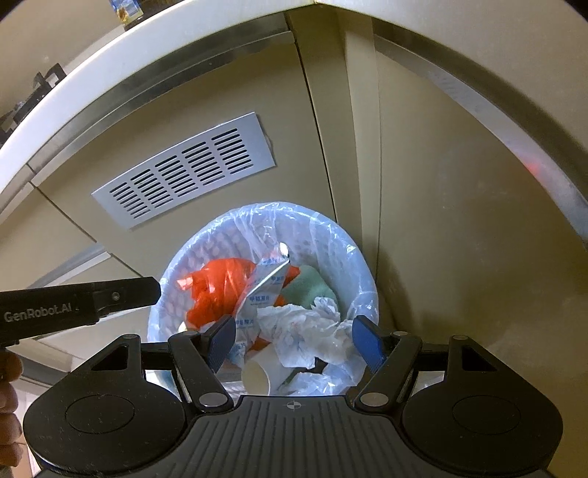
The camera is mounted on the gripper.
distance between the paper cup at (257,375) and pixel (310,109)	27 cm
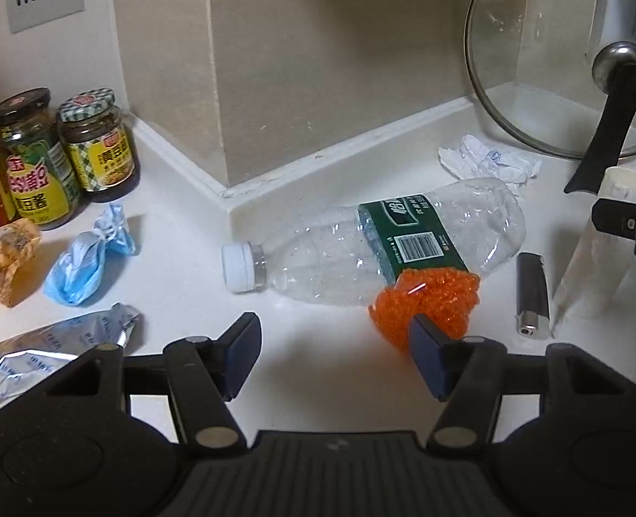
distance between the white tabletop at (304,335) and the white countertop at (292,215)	9 cm
